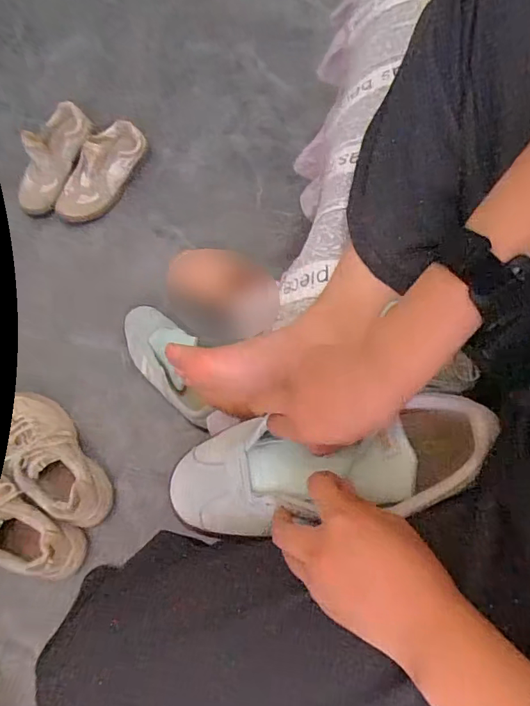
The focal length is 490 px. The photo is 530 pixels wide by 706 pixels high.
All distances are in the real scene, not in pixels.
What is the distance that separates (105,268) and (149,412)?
0.953 ft

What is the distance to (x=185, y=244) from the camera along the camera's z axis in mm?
973

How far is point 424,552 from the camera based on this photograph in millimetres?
277

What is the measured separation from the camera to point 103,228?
947 millimetres

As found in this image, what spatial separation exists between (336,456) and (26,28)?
1.107 meters

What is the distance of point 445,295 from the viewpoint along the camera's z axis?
0.284 metres

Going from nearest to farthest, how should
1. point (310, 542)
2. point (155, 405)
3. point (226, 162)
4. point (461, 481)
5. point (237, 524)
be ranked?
point (310, 542)
point (461, 481)
point (237, 524)
point (155, 405)
point (226, 162)

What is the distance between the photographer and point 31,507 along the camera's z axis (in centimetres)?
73.4

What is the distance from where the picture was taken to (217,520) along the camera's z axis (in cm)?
38.5

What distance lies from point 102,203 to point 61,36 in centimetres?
39.5

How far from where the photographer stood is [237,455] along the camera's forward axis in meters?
0.390

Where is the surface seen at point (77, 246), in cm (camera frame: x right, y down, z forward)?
(-35.8, -20.4, 93.6)

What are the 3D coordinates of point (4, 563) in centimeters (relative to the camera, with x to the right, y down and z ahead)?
(-38.4, 31.0, 72.1)

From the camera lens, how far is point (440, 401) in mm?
362

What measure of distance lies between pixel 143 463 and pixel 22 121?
2.705 ft

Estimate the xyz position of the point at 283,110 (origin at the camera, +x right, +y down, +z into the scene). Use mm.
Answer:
(40, -517, 1044)

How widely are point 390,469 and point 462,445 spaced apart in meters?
0.076

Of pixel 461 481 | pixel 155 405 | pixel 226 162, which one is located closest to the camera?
pixel 461 481

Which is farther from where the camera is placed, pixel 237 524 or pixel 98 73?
pixel 98 73

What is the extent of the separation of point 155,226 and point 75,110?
0.252m

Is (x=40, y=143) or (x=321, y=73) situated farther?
(x=40, y=143)

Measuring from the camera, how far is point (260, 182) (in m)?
1.020

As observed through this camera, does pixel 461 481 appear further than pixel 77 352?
No
